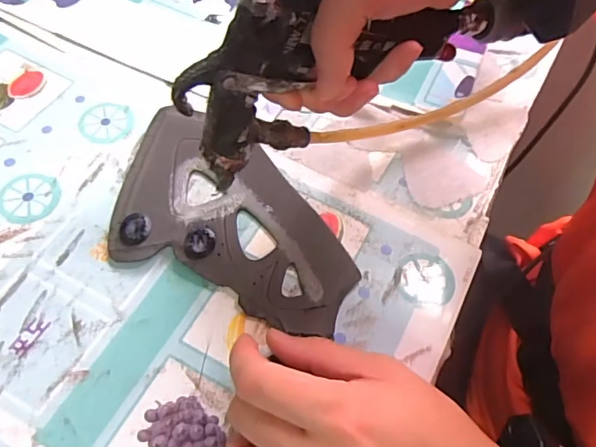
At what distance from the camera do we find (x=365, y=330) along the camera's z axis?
0.30 m

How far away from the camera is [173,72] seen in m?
0.41

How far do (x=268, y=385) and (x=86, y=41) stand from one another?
344 mm

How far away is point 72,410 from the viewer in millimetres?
271

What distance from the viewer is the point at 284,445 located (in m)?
0.21

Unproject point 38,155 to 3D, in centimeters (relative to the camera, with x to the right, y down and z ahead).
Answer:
(-18.5, -4.8, 35.8)

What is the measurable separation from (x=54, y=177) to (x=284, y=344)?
0.676 feet

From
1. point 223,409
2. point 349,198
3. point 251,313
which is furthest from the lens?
point 349,198

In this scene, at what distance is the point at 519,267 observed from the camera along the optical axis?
0.50m

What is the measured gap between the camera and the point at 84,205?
338mm

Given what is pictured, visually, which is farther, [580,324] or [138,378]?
[580,324]

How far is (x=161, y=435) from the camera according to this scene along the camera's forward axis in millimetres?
267

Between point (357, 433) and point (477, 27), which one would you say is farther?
point (477, 27)

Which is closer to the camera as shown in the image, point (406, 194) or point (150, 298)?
point (150, 298)

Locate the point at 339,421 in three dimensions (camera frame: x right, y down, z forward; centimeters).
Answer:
(1.8, 8.6, 20.8)

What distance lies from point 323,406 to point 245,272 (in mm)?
124

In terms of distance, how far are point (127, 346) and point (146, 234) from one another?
0.07 m

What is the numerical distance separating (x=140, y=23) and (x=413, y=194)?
0.28m

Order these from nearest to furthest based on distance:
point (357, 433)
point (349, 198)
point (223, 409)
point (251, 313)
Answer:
1. point (357, 433)
2. point (223, 409)
3. point (251, 313)
4. point (349, 198)

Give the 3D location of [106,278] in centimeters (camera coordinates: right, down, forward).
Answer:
(-12.1, 3.5, 31.2)

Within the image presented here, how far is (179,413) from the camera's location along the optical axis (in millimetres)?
273

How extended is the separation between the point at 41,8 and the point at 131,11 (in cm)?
7.3

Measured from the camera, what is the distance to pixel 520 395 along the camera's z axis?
396 mm
